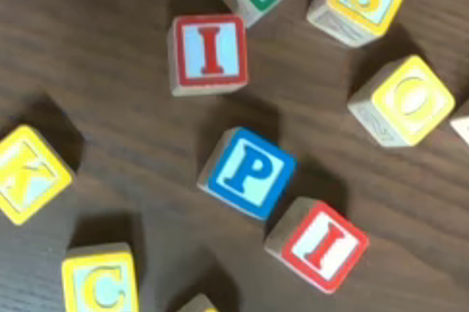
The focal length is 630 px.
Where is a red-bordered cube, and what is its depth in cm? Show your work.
Position in the image: (209, 70)
Edges: (204, 16), (210, 93)
Apparent span = sqrt((210 - 204)^2 + (93 - 16)^2) = 77 px
Real span ≈ 3.2 cm
Depth = focal length * real span / apparent span = 630 * 3.2 / 77 = 26.2 cm
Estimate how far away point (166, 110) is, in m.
0.291
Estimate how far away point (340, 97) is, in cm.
30.1
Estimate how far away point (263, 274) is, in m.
0.299
